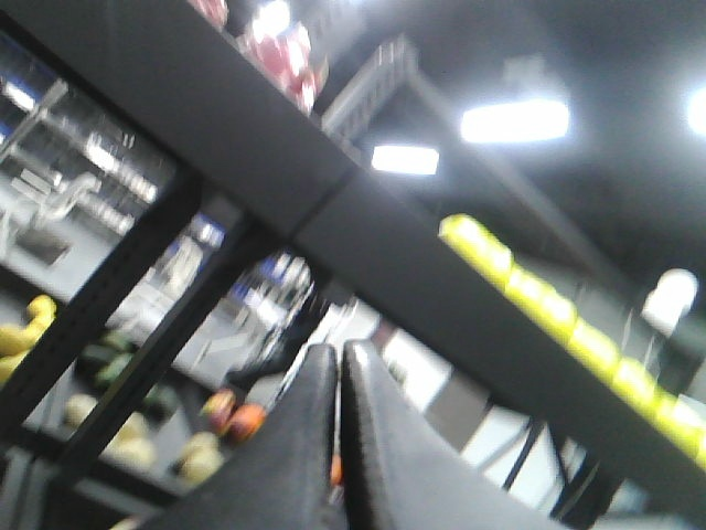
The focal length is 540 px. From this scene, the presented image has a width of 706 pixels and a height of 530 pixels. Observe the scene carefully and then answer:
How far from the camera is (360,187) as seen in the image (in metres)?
0.574

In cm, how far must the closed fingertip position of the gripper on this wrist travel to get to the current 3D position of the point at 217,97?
42.0

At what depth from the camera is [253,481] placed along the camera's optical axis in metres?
0.068

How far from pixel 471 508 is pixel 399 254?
1.749 ft

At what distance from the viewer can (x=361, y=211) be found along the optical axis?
58.3cm

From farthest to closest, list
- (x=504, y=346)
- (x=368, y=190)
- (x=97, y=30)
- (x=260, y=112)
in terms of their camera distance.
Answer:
(x=504, y=346), (x=368, y=190), (x=260, y=112), (x=97, y=30)

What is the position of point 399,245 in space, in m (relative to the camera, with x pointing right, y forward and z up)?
(0.066, 0.596, -0.004)

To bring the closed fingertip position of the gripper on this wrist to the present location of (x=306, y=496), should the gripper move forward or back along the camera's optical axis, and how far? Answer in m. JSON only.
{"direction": "back", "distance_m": 0.056}

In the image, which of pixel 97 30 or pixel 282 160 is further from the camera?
pixel 282 160

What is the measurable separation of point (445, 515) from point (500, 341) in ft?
2.103

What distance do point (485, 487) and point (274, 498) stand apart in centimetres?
2.6

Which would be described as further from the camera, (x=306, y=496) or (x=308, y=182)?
(x=308, y=182)

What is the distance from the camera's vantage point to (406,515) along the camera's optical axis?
6.0 centimetres

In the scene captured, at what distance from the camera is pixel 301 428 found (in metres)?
0.082

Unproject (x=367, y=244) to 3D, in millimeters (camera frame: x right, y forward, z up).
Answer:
(30, 580, -3)

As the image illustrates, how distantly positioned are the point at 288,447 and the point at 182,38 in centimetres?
47.0

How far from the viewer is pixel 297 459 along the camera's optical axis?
2.89 inches

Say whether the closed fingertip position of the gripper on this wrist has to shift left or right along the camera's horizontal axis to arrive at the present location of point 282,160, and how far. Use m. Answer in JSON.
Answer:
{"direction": "left", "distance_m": 0.056}

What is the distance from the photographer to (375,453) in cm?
7.6

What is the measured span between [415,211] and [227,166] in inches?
8.31

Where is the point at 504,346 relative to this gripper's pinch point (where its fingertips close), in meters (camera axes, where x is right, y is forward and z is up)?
(0.201, 0.550, -0.098)

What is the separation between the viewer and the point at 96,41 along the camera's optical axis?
45.1 cm

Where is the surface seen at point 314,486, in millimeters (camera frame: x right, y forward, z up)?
(-3, 67, -30)

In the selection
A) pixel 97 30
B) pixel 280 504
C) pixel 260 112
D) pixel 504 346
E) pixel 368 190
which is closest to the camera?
pixel 280 504

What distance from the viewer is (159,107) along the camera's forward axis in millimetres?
475

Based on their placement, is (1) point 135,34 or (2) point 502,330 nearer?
(1) point 135,34
